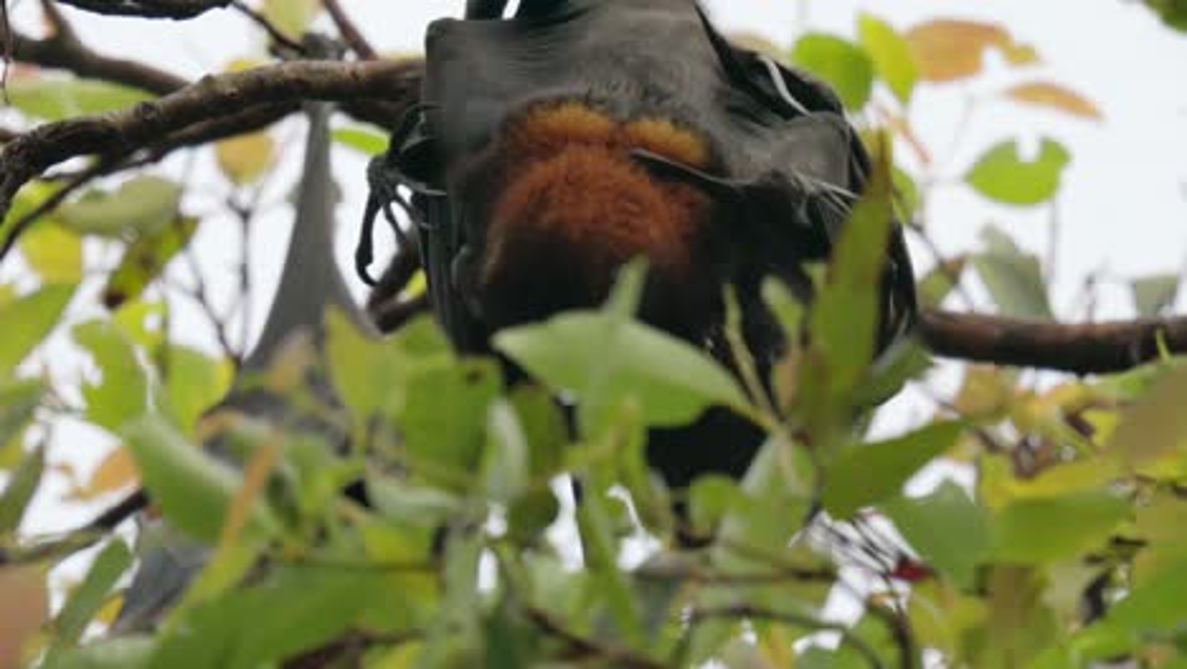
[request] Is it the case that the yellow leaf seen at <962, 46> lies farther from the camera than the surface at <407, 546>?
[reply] yes
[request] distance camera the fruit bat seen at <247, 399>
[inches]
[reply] 54.5 in
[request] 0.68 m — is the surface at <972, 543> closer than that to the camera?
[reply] no
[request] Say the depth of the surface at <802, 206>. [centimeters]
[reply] 123.5 cm
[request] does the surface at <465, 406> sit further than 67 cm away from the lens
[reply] yes
